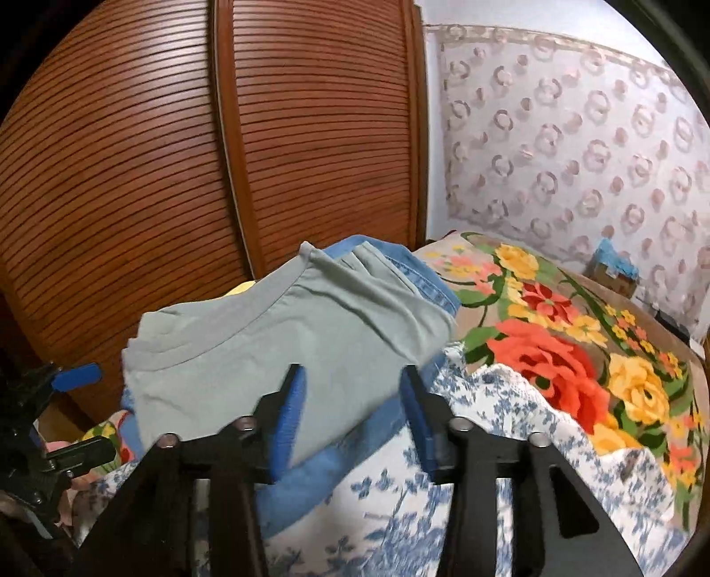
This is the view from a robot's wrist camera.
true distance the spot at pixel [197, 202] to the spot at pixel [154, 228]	14 cm.
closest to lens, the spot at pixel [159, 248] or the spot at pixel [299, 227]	The spot at pixel [159, 248].
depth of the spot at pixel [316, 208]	85 cm.
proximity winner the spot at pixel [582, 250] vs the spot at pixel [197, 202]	The spot at pixel [197, 202].
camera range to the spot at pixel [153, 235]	56 cm.
